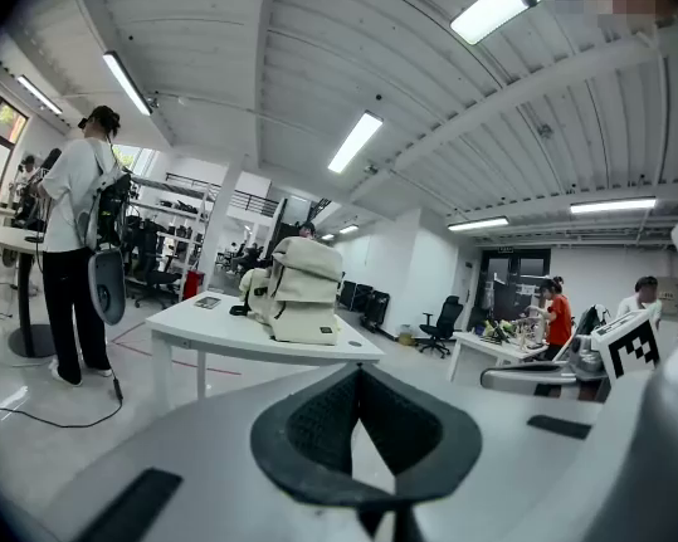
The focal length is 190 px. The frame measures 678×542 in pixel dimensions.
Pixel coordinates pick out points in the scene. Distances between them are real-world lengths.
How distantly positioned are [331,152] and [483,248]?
4.778 metres

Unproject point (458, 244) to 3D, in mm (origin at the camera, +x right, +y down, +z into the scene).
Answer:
(2916, -666, 4107)

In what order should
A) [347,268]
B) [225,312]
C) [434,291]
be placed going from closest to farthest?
[225,312], [434,291], [347,268]

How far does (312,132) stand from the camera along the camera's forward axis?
227.1 centimetres

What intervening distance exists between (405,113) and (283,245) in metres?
2.092

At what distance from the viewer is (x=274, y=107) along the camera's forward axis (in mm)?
1960

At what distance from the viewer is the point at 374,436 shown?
86 millimetres

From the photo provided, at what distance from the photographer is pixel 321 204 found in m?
5.452

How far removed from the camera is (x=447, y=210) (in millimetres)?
3534

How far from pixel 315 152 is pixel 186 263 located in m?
2.754

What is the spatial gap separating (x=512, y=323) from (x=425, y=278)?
89.46 inches

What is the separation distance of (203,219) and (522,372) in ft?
12.940

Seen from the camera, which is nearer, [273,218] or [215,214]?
[215,214]

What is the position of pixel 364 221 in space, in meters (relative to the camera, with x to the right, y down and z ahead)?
(0.710, -1.416, 5.311)

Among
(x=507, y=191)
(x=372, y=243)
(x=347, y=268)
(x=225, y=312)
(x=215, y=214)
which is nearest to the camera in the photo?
(x=225, y=312)

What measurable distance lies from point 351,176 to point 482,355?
449.6 centimetres

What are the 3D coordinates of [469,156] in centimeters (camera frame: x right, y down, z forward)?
(166.4, -151.1, 191.5)

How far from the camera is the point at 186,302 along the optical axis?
0.678 meters

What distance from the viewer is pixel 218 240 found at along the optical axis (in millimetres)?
3235

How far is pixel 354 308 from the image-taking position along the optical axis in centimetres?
441.6

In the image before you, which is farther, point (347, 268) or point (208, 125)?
point (347, 268)

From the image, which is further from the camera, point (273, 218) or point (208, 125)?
point (273, 218)

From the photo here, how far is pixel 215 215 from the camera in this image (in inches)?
125.38
